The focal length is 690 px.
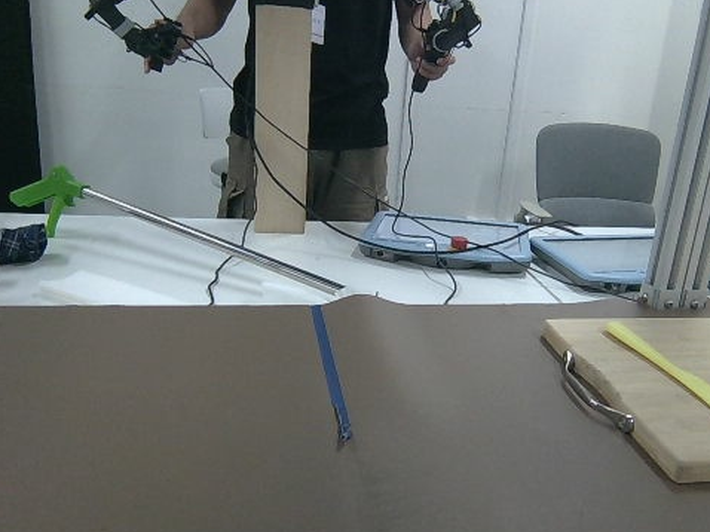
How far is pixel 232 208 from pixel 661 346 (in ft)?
3.770

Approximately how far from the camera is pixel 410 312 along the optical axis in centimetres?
70.0

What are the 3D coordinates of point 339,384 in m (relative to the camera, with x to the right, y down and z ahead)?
(-0.012, 0.095, 0.554)

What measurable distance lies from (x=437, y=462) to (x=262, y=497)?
4.65 inches

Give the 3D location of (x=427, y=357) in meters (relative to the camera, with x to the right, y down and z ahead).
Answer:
(0.064, 0.081, 0.607)

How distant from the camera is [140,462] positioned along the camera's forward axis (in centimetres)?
44.6

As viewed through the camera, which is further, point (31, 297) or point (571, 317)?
point (31, 297)

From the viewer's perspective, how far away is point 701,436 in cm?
47.2

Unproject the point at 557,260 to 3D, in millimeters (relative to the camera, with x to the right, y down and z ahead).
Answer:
(346, -9, 1160)

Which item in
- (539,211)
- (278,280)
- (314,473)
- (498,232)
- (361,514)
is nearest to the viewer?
(361,514)

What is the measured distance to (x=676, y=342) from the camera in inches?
24.43

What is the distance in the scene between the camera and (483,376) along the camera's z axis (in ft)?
1.900

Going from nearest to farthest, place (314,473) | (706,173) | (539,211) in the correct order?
(314,473) → (706,173) → (539,211)

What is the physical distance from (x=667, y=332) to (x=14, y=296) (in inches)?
32.01

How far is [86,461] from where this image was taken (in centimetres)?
44.6

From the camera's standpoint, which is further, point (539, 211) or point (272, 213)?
point (539, 211)

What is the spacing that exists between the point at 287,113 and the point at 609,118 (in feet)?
6.206

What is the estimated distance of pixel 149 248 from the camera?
3.831 ft

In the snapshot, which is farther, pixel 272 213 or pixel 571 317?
pixel 272 213

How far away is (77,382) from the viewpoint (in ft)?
1.762

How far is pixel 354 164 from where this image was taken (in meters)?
1.620

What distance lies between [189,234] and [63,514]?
0.708m

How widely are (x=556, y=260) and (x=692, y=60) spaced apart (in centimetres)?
53.0
